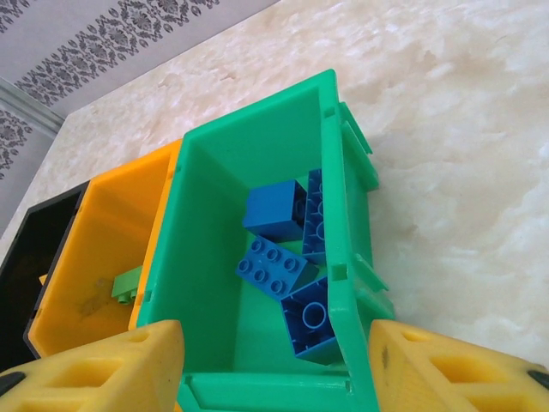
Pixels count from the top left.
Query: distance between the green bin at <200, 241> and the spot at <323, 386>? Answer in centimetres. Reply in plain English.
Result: The actual distance between the green bin at <200, 241> and the spot at <323, 386> is close to 12.0 centimeters.
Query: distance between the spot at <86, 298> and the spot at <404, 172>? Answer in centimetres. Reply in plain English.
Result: The actual distance between the spot at <86, 298> and the spot at <404, 172> is close to 26.4 centimeters.
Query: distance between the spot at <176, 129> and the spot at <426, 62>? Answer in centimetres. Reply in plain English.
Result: The actual distance between the spot at <176, 129> and the spot at <426, 62> is close to 30.2 centimeters.
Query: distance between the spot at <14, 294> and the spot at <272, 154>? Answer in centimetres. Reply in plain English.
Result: The actual distance between the spot at <14, 294> and the spot at <272, 154> is close to 29.9 centimeters.
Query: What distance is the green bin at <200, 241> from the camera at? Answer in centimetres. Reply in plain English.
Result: The image puts the green bin at <200, 241> at a depth of 22.7 centimeters.
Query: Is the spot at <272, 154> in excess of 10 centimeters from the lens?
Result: Yep
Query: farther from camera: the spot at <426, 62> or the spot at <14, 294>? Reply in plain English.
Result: Out of the spot at <426, 62> and the spot at <14, 294>, the one further from the camera is the spot at <14, 294>.
